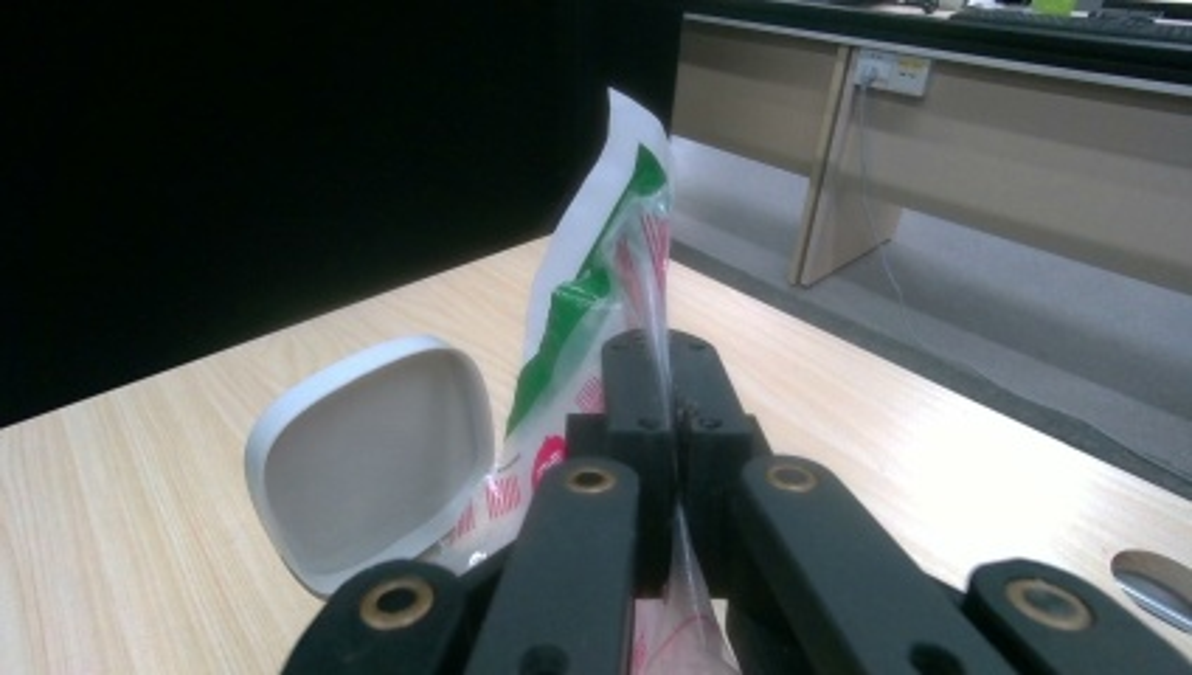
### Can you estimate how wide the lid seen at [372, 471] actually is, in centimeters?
7.6 centimeters

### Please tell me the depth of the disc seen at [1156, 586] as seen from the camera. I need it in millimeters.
318 millimeters

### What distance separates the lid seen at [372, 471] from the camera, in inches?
7.3 inches

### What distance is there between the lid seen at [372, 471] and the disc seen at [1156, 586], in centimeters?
39.6 centimeters

